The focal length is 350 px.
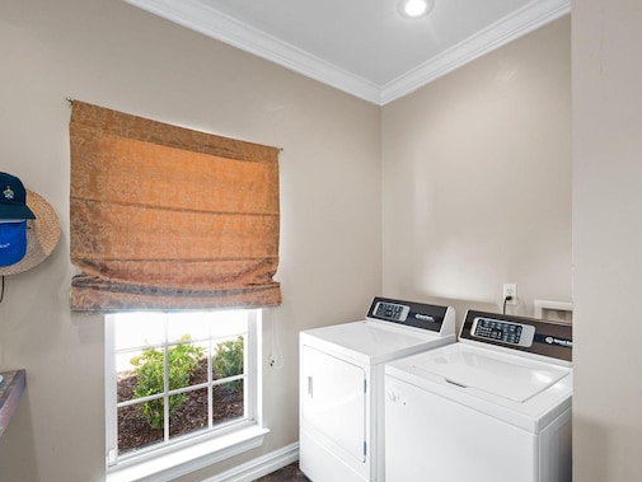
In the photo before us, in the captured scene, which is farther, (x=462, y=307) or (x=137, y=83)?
(x=462, y=307)

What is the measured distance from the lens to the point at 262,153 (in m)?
2.22

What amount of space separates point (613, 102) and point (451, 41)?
1410 mm

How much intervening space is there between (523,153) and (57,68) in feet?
7.77

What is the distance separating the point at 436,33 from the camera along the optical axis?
6.82 ft

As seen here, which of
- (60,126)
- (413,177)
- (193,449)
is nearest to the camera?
(60,126)

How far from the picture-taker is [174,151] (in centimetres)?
193

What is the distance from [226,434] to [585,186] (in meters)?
2.23

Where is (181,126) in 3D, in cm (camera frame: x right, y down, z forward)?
(-74, -62, 197)

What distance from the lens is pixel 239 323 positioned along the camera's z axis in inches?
88.8

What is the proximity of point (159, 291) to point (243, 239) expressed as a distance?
20.2 inches

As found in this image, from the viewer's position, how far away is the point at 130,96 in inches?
72.9

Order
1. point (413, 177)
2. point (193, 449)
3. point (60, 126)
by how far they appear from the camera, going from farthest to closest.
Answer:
point (413, 177)
point (193, 449)
point (60, 126)

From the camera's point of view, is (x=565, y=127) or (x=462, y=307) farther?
(x=462, y=307)

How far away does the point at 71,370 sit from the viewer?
170cm

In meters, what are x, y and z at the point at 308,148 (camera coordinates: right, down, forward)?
(-0.08, -0.64, 2.45)

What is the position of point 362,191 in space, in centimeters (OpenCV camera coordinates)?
(34, -39, 273)

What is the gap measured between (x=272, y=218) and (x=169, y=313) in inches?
30.7

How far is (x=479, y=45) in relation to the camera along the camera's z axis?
2.08 metres

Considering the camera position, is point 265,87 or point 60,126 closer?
point 60,126

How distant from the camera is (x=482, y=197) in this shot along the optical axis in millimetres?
2135

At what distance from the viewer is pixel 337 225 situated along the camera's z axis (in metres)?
2.57

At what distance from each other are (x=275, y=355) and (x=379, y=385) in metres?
0.81
